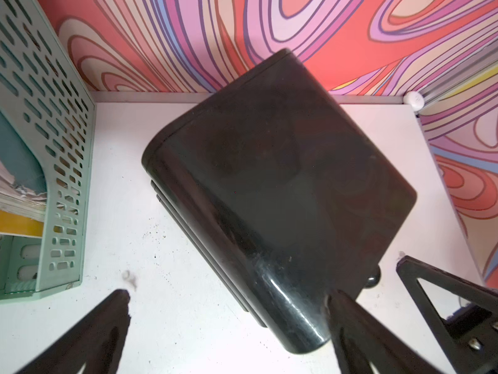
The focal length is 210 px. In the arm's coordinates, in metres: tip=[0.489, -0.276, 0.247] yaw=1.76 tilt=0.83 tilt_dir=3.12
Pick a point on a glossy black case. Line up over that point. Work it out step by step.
Glossy black case: pixel (283, 192)
Spot straight below the gripper: (191, 274)
Gap right in the image ≈ 0.057 m
Gap up in the image ≈ 0.065 m
Image right, in the arm's axes = (cos(yaw), sin(yaw)) = (cos(1.76), sin(1.76)) = (-0.188, 0.982)
Image up, in the arm's axes = (-sin(yaw), cos(yaw)) = (-0.982, -0.188)
Move = gap right · image right + gap up · image up = 0.057 · (-0.188, 0.982) + 0.065 · (-0.982, -0.188) = (-0.075, 0.044) m
Target = tip + move = (0.489, -0.276) + (-0.075, 0.044) = (0.414, -0.232) m
Length of the move = √((-0.075)² + 0.044²) = 0.087 m
Lined up before the move (within 0.02 m)? 0.087 ≥ 0.02, so no
